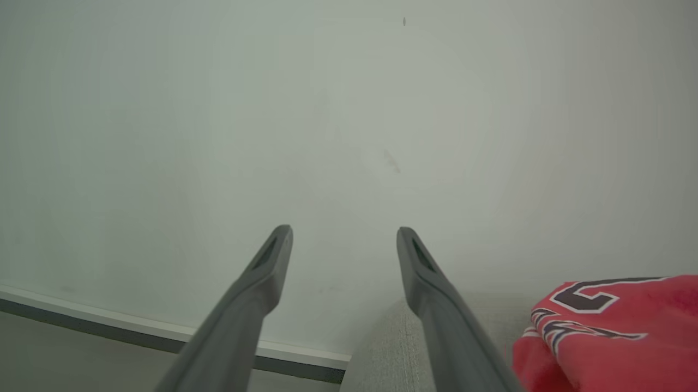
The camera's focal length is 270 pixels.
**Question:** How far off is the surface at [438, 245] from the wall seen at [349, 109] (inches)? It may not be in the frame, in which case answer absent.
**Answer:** I'd say 9 inches.

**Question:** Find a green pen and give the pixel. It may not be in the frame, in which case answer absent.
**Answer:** absent

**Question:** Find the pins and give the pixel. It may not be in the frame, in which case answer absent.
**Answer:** absent

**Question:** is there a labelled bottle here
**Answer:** No

